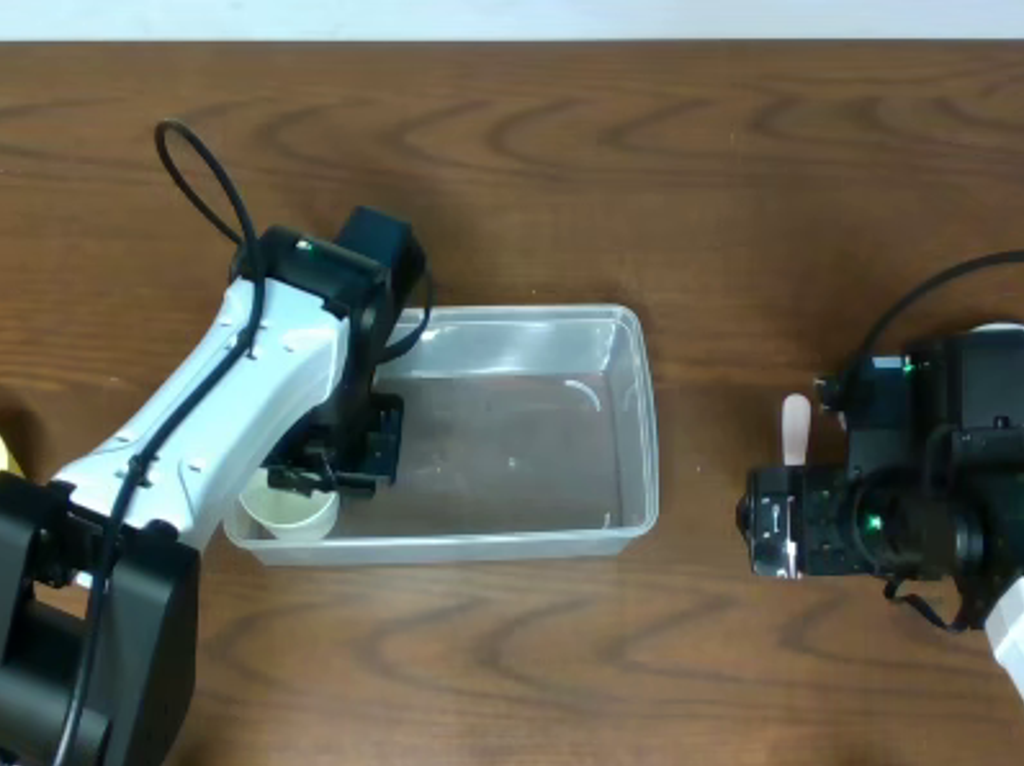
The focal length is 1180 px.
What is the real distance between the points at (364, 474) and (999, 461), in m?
0.375
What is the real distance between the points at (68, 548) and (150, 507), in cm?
4.6
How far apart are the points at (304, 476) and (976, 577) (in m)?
0.409
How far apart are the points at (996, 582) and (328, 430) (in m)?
0.386
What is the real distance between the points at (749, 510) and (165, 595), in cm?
44.0
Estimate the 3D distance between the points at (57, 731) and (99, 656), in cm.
4.2
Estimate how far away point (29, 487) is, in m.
0.474
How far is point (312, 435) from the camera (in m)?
0.729
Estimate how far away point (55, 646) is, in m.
0.493
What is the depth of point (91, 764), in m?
0.481
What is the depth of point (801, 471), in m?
0.702
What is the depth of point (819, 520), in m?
0.691
